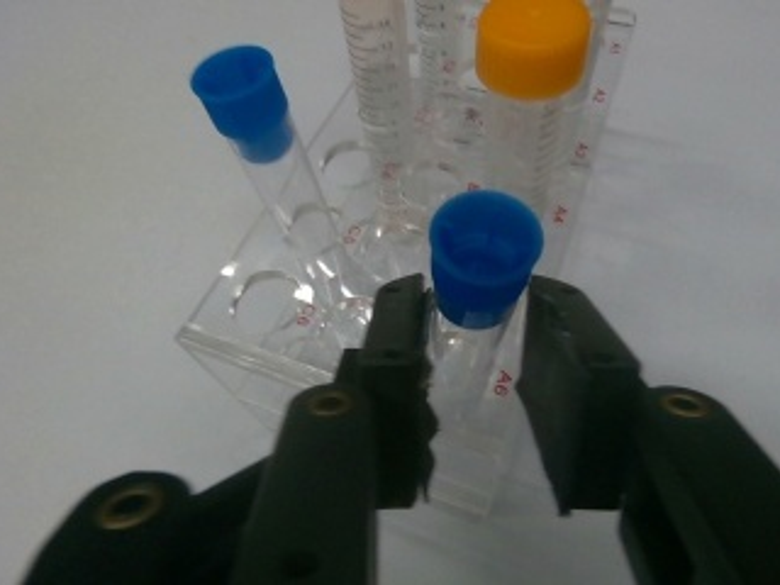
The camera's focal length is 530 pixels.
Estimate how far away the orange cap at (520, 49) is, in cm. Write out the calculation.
True size ≈ 2.0 cm
Edge pixels: (476, 49), (586, 49)
Size in pixels = 586 - 476 = 110 px
Distance from the camera = focal length * true size / size in pixels = 530 * 2.0 / 110 = 9.6 cm
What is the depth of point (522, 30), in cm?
9.5
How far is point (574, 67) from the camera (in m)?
0.097
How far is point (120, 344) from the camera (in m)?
0.206
